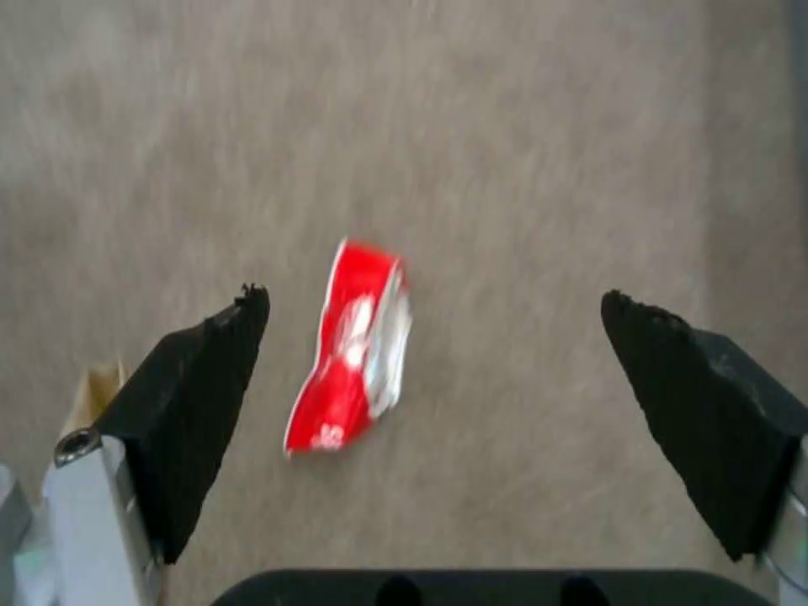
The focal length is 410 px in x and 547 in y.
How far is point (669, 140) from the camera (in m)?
0.532
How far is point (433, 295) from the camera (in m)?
0.425
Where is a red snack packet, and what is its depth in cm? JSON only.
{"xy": [352, 384], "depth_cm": 33.8}
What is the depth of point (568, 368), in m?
0.409
